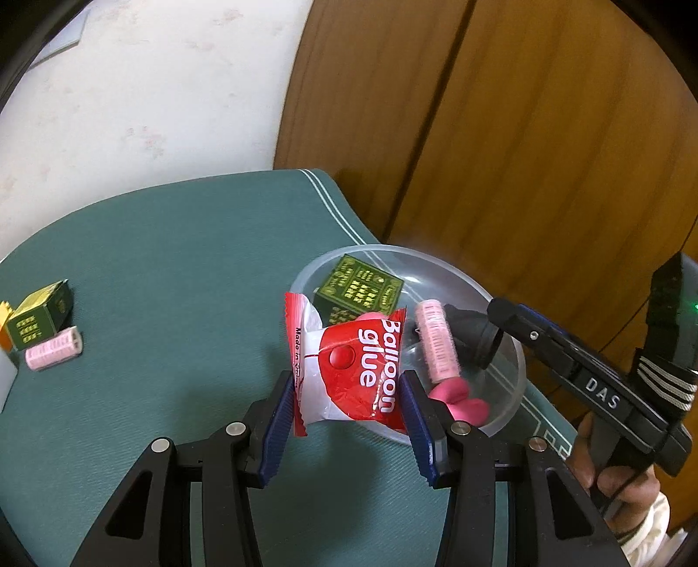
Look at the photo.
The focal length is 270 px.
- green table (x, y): (175, 271)
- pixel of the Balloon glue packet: (349, 371)
